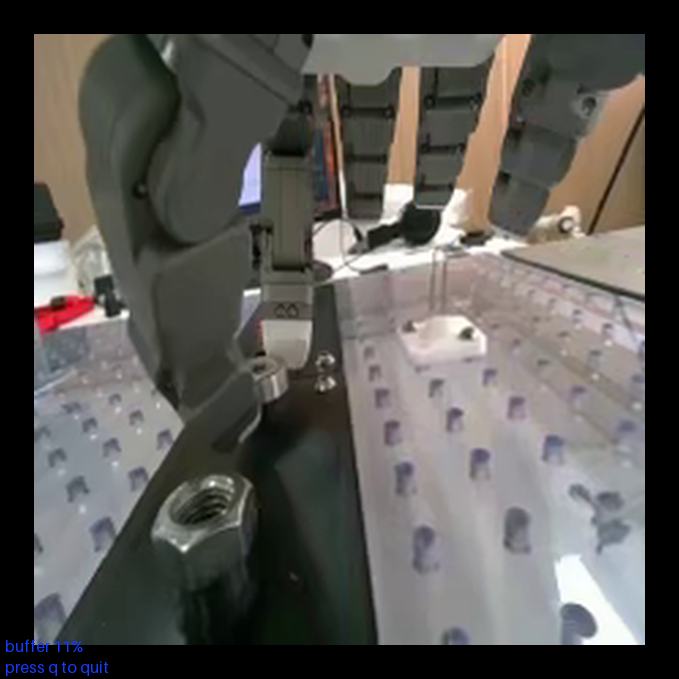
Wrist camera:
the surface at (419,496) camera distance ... 11cm
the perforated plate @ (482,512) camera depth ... 10cm
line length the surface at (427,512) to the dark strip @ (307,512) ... 3cm
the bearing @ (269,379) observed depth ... 14cm
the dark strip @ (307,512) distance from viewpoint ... 10cm
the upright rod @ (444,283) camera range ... 32cm
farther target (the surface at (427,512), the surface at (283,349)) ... The surface at (283,349)
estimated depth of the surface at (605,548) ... 9cm
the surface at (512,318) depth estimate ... 22cm
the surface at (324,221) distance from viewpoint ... 100cm
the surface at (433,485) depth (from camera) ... 11cm
